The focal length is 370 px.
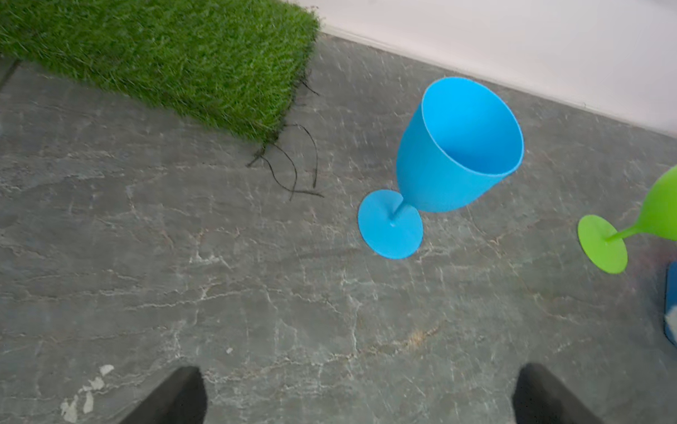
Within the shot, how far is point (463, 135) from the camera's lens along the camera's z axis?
0.30 meters

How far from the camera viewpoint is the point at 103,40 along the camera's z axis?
0.36 metres

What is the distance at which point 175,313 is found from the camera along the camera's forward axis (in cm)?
32.1

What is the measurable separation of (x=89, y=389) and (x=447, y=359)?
0.29m

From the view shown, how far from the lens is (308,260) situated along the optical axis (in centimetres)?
36.8

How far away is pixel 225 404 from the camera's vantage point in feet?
1.00

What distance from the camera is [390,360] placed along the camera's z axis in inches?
13.83

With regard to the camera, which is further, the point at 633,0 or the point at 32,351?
the point at 633,0

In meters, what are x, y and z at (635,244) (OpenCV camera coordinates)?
(0.400, 0.040, 0.497)

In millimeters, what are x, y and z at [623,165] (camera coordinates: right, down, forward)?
(440, -68, 560)

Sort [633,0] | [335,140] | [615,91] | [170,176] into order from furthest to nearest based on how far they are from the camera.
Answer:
[615,91]
[633,0]
[335,140]
[170,176]

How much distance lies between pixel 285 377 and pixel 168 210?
173 millimetres

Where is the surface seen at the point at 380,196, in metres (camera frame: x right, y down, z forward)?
(0.048, -0.018, 0.417)

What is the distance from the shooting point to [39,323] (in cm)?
29.5

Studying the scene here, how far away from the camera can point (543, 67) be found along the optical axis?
1.852 ft

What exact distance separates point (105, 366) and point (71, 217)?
12.1 centimetres

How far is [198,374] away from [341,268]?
285mm

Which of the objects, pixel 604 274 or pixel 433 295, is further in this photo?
pixel 604 274

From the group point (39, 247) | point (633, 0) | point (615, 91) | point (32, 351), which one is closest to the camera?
point (32, 351)

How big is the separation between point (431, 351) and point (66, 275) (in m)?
0.32

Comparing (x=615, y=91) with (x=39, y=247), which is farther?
(x=615, y=91)

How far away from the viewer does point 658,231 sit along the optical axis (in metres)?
0.39

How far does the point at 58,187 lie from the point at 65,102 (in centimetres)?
8.7
